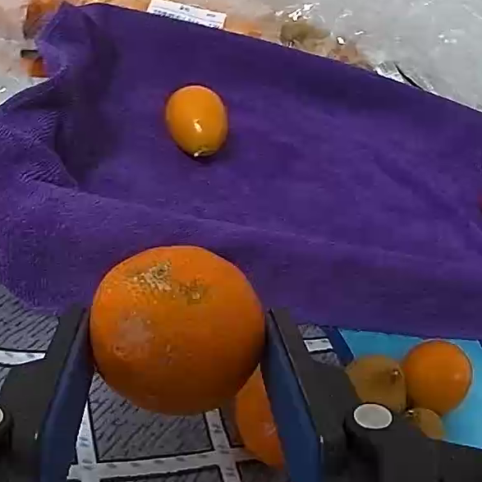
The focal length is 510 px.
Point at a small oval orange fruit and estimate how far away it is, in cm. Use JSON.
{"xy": [195, 113], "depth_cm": 24.6}
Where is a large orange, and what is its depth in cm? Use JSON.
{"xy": [173, 317], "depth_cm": 10.0}
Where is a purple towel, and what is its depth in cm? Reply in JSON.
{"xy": [346, 183], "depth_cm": 27.7}
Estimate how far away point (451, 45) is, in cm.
41.9
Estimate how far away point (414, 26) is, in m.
0.406
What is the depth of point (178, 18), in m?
0.350
